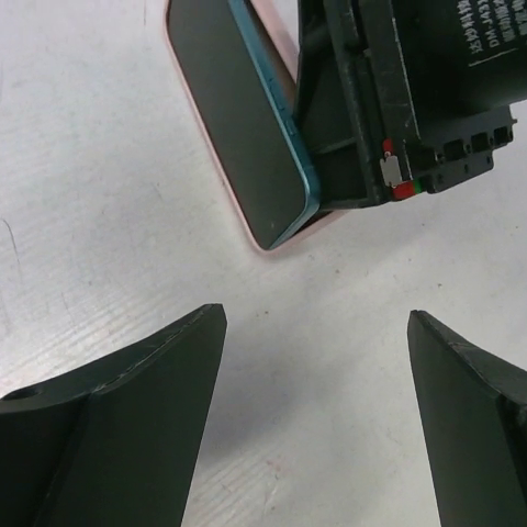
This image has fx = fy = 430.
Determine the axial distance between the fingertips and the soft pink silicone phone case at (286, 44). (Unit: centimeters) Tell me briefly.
Something like 11.4 cm.

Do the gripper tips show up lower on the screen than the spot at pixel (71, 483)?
No.

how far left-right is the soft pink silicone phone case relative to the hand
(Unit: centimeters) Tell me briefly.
My estimate is 1.6 cm to the left.

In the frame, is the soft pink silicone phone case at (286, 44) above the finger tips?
Yes.

